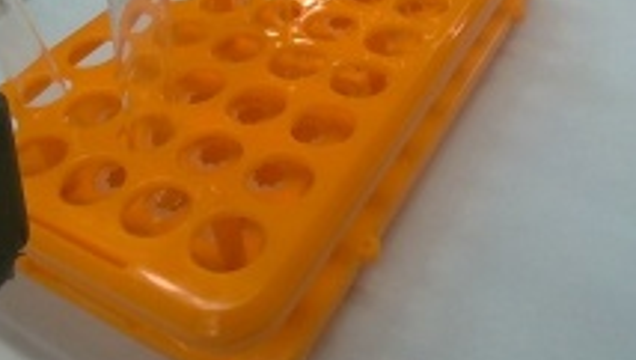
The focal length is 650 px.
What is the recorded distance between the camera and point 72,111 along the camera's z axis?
0.19 meters

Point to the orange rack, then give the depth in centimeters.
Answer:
(304, 87), 19.0 centimeters

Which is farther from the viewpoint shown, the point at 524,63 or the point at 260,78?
the point at 524,63

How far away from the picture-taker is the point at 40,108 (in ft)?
0.63

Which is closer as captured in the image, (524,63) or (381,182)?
(381,182)

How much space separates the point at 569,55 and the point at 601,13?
0.124ft

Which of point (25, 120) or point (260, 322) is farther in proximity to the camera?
point (25, 120)

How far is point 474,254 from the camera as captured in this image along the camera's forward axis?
20.5 cm

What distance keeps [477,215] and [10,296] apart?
152 mm

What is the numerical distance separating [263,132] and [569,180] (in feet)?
0.37

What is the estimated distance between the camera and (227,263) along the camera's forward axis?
0.512 ft

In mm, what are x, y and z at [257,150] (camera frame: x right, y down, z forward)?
(-16, -8, 172)

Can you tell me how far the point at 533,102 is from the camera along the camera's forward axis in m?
0.25

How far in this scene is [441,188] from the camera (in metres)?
0.23

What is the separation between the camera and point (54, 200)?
164mm

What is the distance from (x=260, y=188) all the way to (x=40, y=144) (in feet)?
0.22

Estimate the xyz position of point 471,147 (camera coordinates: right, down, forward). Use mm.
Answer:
(56, -12, 239)

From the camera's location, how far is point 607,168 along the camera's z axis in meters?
0.23
